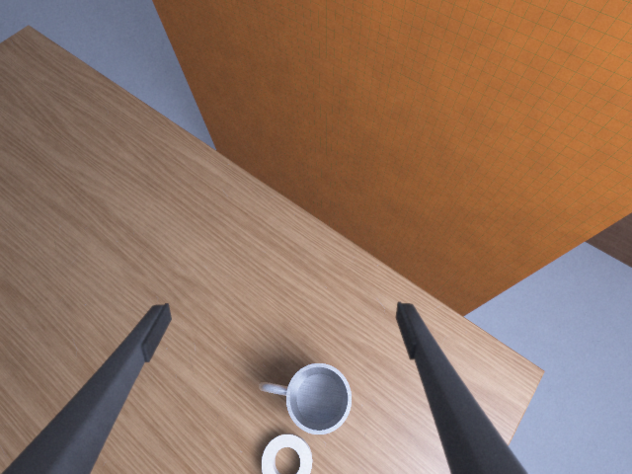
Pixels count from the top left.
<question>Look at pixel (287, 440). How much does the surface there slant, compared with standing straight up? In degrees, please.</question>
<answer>89</answer>
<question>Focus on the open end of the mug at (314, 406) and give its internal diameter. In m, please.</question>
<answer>0.063</answer>
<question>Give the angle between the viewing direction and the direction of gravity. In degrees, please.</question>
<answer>24</answer>
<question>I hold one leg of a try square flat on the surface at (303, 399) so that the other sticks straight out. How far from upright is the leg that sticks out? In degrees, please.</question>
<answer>0</answer>
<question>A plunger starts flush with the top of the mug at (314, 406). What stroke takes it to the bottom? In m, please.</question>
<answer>0.073</answer>
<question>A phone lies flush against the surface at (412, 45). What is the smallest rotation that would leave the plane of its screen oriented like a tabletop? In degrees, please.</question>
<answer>90</answer>
